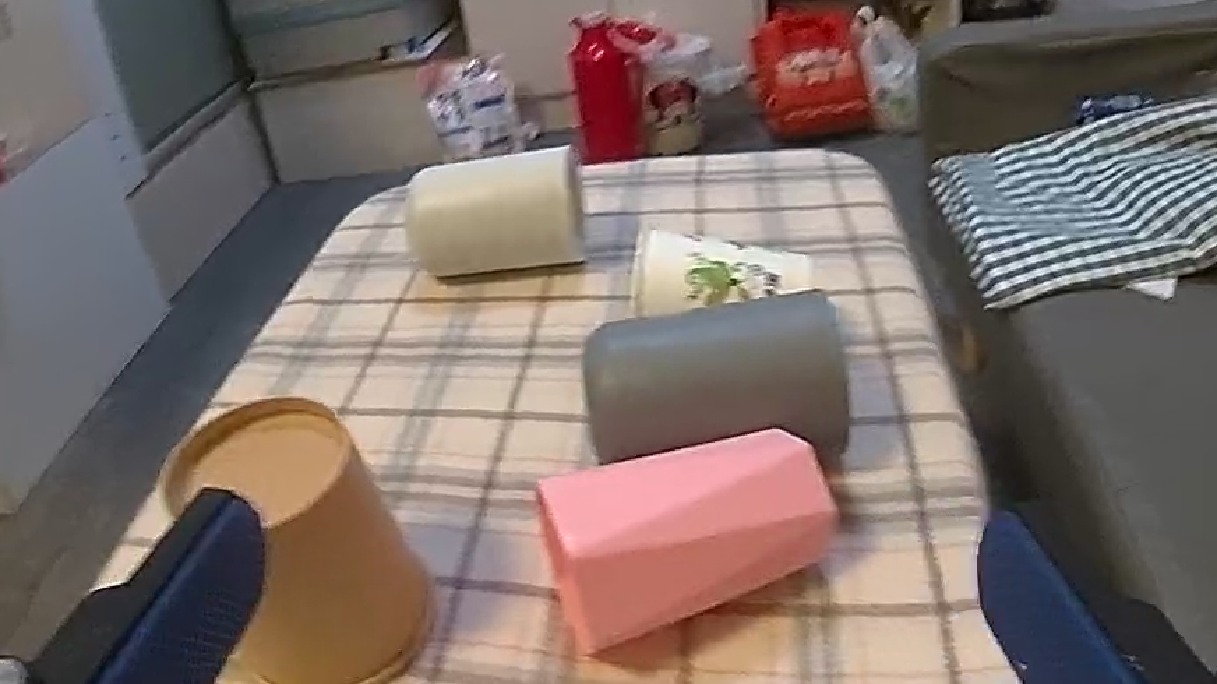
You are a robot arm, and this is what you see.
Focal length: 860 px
The translation of the cream cup at (x=497, y=210) that puts it where the printed white cup at (x=718, y=272) is, in camera coordinates, is 116 millimeters to the right, 34 millimeters down and 103 millimeters back.
In image terms, the vertical direction the cream cup at (x=497, y=210) must move to reach the grey cup at (x=718, y=377) is down.
Looking at the image, the pink cup at (x=690, y=552) is positioned relative to the printed white cup at (x=718, y=272) in this vertical direction: down.
The way the tan cup at (x=306, y=545) must go, vertically in the frame, to land at the cream cup at (x=497, y=210) is up.
Since the cream cup at (x=497, y=210) won't move, the pink cup at (x=690, y=552) must go to the left in the image to meet it.
Horizontal move in the image needed to bring the tan cup at (x=306, y=545) to the grey cup at (x=718, y=377): right.
the cream cup at (x=497, y=210) is the destination; in depth from the camera, the tan cup at (x=306, y=545) goes farther
the pink cup at (x=690, y=552) is the destination; in depth from the camera, the printed white cup at (x=718, y=272) goes closer
